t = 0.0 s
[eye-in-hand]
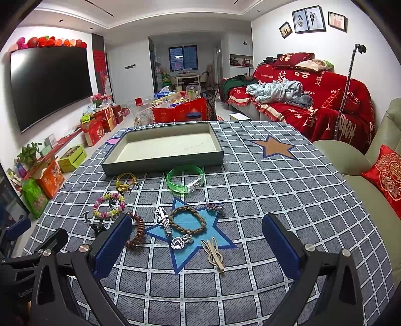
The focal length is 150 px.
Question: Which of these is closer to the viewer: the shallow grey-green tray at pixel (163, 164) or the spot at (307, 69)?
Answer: the shallow grey-green tray at pixel (163, 164)

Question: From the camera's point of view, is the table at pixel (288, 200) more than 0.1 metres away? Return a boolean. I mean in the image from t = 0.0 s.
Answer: true

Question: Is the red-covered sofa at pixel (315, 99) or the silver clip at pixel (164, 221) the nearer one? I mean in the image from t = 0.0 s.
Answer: the silver clip

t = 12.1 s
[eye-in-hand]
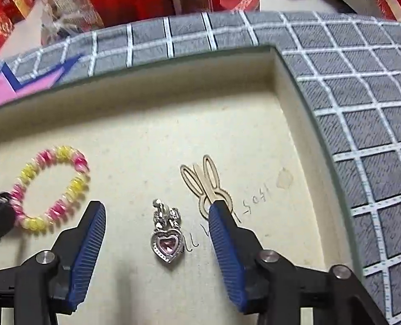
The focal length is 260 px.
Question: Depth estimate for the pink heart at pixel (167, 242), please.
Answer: ~0.140 metres

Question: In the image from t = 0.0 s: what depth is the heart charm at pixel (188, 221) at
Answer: ~0.230 metres

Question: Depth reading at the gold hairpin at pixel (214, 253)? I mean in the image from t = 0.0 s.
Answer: ~0.181 metres

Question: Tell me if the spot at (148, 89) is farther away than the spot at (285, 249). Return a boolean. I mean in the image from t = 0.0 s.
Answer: true

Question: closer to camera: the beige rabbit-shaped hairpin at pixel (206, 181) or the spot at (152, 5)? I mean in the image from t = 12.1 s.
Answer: the beige rabbit-shaped hairpin at pixel (206, 181)

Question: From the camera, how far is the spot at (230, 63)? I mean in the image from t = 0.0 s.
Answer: ~3.811 metres

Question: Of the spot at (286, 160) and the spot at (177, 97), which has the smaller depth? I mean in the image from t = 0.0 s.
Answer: the spot at (286, 160)

